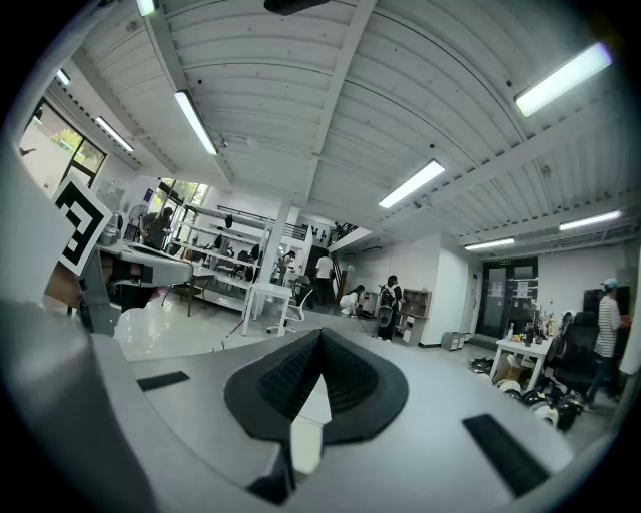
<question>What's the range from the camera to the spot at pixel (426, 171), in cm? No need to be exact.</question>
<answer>138 centimetres from the camera.</answer>
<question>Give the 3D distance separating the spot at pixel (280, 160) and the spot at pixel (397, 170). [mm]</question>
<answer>roughly 1962 millimetres</answer>
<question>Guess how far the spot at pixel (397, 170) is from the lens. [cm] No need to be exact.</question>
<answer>The spot at pixel (397, 170) sits about 200 centimetres away.</answer>
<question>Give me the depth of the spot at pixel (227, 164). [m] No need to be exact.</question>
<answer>It's roughly 2.64 metres from the lens.</answer>
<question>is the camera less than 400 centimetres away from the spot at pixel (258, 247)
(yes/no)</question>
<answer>yes</answer>
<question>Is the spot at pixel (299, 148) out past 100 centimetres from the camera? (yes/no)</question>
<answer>yes</answer>
